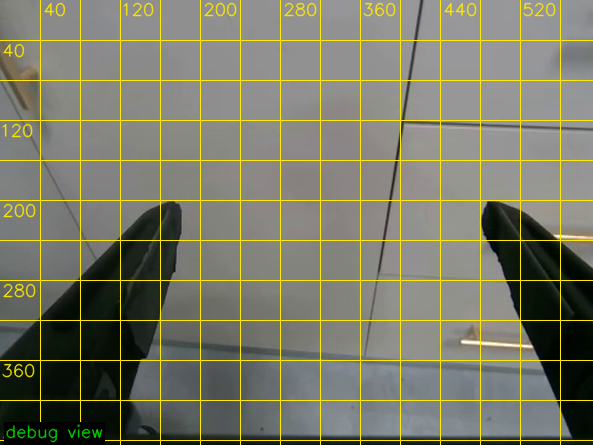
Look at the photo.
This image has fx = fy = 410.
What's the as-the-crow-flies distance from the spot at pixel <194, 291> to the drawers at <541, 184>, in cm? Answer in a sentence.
The Euclidean distance from the spot at pixel <194, 291> to the drawers at <541, 184> measures 43.8 centimetres.

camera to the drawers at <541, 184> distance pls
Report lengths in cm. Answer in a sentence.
Along the camera's viewing axis, the drawers at <541, 184> are 37.5 centimetres out.

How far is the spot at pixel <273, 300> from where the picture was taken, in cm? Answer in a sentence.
The distance between the lens and the spot at pixel <273, 300> is 55.2 centimetres.

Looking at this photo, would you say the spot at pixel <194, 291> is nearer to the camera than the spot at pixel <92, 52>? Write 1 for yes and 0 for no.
0

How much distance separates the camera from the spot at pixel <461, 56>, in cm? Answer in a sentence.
Along the camera's viewing axis, the spot at pixel <461, 56> is 30.3 centimetres out.

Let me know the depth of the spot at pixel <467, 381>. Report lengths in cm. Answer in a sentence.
Along the camera's viewing axis, the spot at pixel <467, 381> is 70.3 centimetres out.

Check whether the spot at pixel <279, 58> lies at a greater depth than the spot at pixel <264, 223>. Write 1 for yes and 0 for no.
0

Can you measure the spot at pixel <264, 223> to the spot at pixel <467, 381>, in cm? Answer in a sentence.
Taking depth into account, the spot at pixel <264, 223> and the spot at pixel <467, 381> are 50.7 centimetres apart.

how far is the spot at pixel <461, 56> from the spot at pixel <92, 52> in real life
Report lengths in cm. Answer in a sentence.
The distance separating the spot at pixel <92, 52> and the spot at pixel <461, 56> is roughly 29.8 centimetres.

